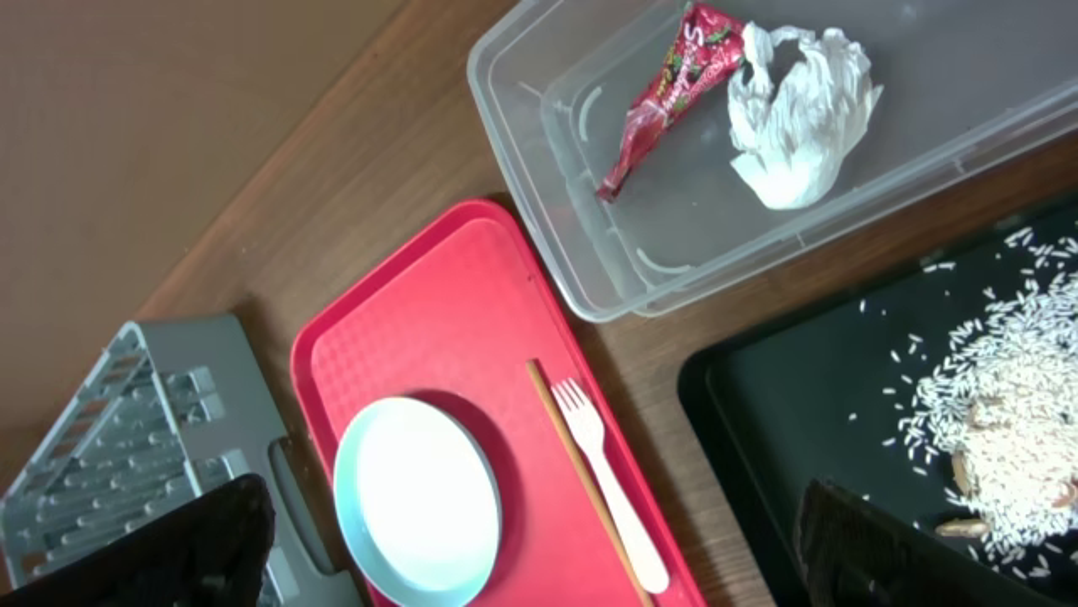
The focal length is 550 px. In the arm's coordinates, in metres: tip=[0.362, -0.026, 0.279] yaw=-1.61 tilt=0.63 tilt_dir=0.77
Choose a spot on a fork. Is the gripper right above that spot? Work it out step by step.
Fork: at (575, 403)
Going straight down, the gripper lands at: (747, 355)
Offset right in the image: about -0.119 m
Offset up in the image: about -0.042 m
Image right, in the arm's axes = (cos(yaw), sin(yaw)) = (cos(-1.61), sin(-1.61)) = (-0.039, -0.999)
Image up, in the arm's axes = (-sin(yaw), cos(yaw)) = (0.999, -0.039)
Move = offset right * image right + offset up * image up = -0.119 * (-0.039, -0.999) + (-0.042) * (0.999, -0.039) = (-0.037, 0.121) m
New position = tip + move = (0.362, -0.026) + (-0.037, 0.121) = (0.325, 0.095) m
Length of the move = sqrt((-0.037)^2 + 0.121^2) = 0.127 m
Lined up (within 0.02 m)? 0.127 >= 0.02, so no
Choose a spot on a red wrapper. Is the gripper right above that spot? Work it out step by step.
Red wrapper: at (704, 53)
Going straight down, the gripper lands at: (747, 355)
Offset right in the image: about -0.024 m
Offset up in the image: about 0.191 m
Image right, in the arm's axes = (cos(yaw), sin(yaw)) = (cos(-1.61), sin(-1.61)) = (-0.039, -0.999)
Image up, in the arm's axes = (-sin(yaw), cos(yaw)) = (0.999, -0.039)
Move = offset right * image right + offset up * image up = -0.024 * (-0.039, -0.999) + 0.191 * (0.999, -0.039) = (0.192, 0.017) m
New position = tip + move = (0.362, -0.026) + (0.192, 0.017) = (0.554, -0.009) m
Length of the move = sqrt(0.192^2 + 0.017^2) = 0.193 m
Lined up (within 0.02 m)? 0.193 >= 0.02, so no
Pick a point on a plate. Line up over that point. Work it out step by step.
Plate: at (416, 504)
Going straight down, the gripper lands at: (747, 355)
Offset right in the image: about -0.278 m
Offset up in the image: about -0.149 m
Image right, in the arm's axes = (cos(yaw), sin(yaw)) = (cos(-1.61), sin(-1.61)) = (-0.039, -0.999)
Image up, in the arm's axes = (-sin(yaw), cos(yaw)) = (0.999, -0.039)
Move = offset right * image right + offset up * image up = -0.278 * (-0.039, -0.999) + (-0.149) * (0.999, -0.039) = (-0.138, 0.284) m
New position = tip + move = (0.362, -0.026) + (-0.138, 0.284) = (0.224, 0.258) m
Length of the move = sqrt((-0.138)^2 + 0.284^2) = 0.316 m
Lined up before the move (within 0.02 m)? 0.316 >= 0.02, so no
